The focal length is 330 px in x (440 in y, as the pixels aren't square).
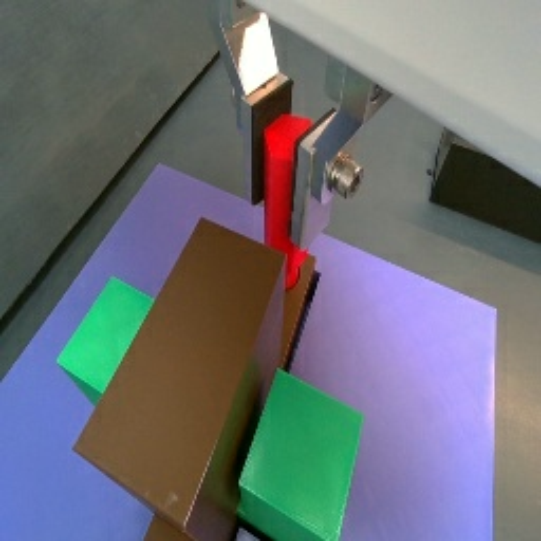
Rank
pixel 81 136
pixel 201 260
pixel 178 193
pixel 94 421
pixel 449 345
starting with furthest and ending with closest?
pixel 81 136, pixel 178 193, pixel 449 345, pixel 201 260, pixel 94 421

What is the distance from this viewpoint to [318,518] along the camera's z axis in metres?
0.090

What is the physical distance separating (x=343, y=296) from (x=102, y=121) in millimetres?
254

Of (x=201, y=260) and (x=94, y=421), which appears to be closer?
(x=94, y=421)

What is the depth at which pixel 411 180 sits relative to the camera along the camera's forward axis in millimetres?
314

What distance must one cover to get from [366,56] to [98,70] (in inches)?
12.31

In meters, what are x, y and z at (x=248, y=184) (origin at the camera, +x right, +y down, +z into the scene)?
(-0.007, -0.029, 0.145)

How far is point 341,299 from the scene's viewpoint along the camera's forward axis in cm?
19.0

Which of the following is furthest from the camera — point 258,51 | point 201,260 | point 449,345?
point 449,345

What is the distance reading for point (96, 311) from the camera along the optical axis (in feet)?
0.397

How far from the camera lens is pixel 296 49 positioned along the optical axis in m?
0.428

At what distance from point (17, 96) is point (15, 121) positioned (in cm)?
1.6

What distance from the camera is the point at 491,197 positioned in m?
0.274

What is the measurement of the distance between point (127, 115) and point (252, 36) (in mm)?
241

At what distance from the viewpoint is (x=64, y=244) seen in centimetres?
27.9

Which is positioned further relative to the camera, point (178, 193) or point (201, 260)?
point (178, 193)

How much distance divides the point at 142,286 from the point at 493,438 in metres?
0.190

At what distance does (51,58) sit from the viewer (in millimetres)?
280

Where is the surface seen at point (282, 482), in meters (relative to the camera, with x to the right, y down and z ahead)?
(0.005, 0.045, 0.094)

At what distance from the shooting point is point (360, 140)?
34.2 centimetres

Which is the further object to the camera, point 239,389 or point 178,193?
point 178,193

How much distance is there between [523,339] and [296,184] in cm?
21.6

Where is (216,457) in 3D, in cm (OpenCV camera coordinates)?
(-1.1, 3.3, 7.8)
